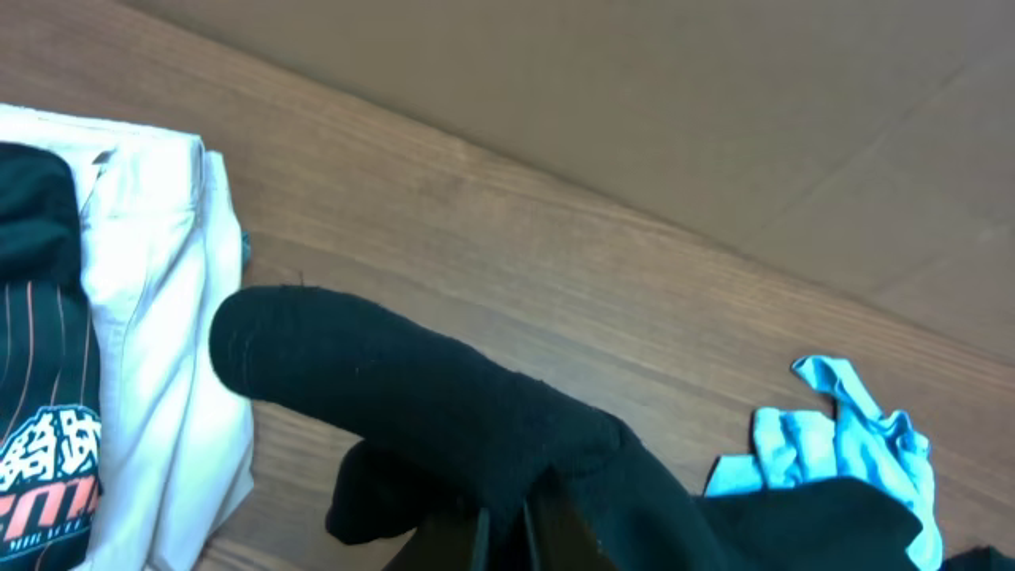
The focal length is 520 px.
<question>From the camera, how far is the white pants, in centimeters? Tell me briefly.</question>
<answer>The camera is 28.3 centimetres from the white pants.</answer>
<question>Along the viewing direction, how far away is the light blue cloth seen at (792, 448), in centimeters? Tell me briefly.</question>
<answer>That's 42.5 centimetres.</answer>
